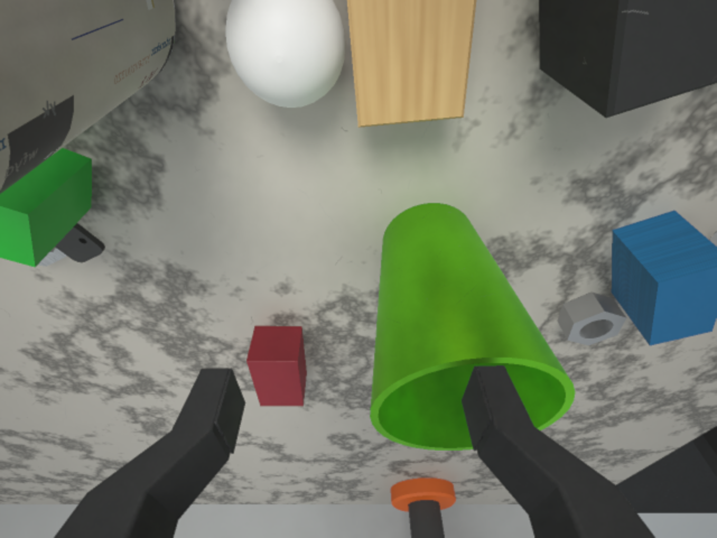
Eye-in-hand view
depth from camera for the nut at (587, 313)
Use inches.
around 9.1 in
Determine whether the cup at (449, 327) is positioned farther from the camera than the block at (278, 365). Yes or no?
no
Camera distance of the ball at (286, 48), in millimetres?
around 106 mm
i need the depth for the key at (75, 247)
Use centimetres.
around 20.0 cm
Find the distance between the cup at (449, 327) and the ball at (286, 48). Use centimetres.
around 9.9 cm
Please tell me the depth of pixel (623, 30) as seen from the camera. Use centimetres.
around 9.1 cm
